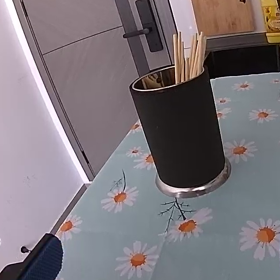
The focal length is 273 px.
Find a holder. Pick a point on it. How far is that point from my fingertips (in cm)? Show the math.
Where the fingertips would meet: pixel (172, 236), depth ≈ 12.9 cm
Holder: pixel (180, 134), depth ≈ 34.2 cm
Forward = object depth − fingertip depth = 34.2 − 12.9 = 21.3 cm
Right of the fingertips ≈ 1.1 cm
Down from the fingertips ≈ -7.1 cm
Straight-line distance = √(forward² + right² + down²) = √(21.3² + 1.1² + (-7.1)²) = 22.5 cm
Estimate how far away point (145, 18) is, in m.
1.178
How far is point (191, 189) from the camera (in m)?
0.387
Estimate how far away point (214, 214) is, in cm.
34.5
